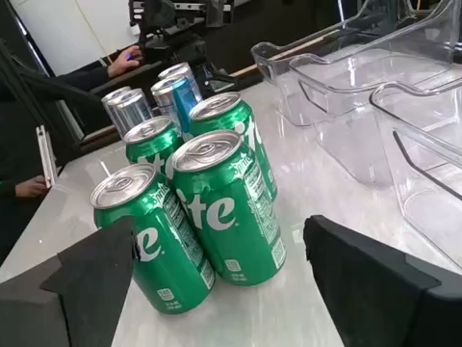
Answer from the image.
Coming at the lid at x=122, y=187 from the side opposite the gripper: is that from the right or left in the image?
A: right
B: left
Answer: B
Where should a robot be, left or right of the lid, to pull it away from the side edge of the picture it's nearest?
A: left
B: right
Answer: B
